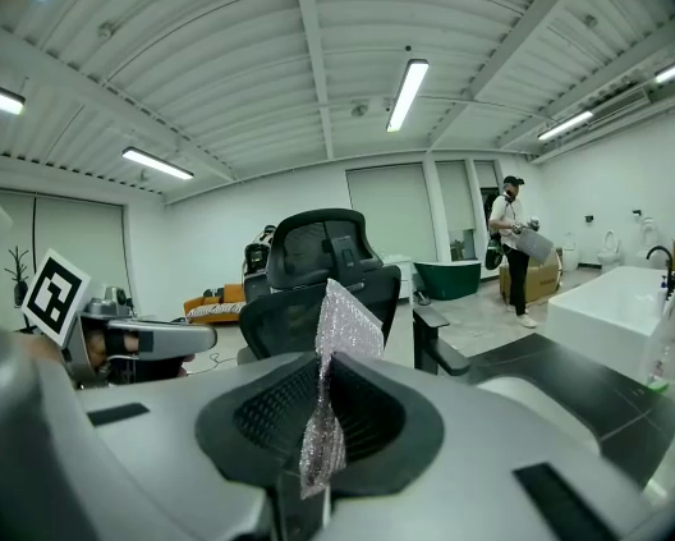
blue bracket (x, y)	blue bracket not found
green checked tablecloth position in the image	not found
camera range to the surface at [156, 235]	3.10 meters
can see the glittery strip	yes
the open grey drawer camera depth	no open grey drawer in view
